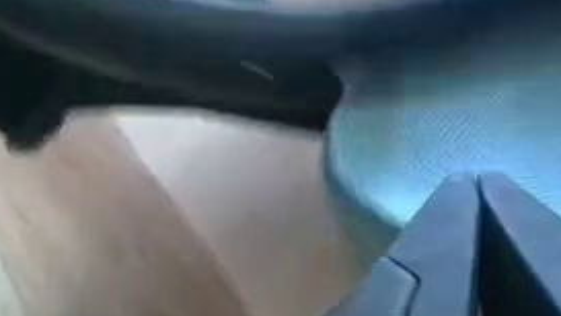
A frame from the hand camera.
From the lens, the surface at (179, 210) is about 19.9 centimetres away.
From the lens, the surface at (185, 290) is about 18.4 centimetres away.
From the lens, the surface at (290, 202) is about 19.0 centimetres away.
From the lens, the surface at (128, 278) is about 19.1 centimetres away.
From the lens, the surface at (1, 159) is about 23.1 centimetres away.
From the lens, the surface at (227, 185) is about 20.0 centimetres away.
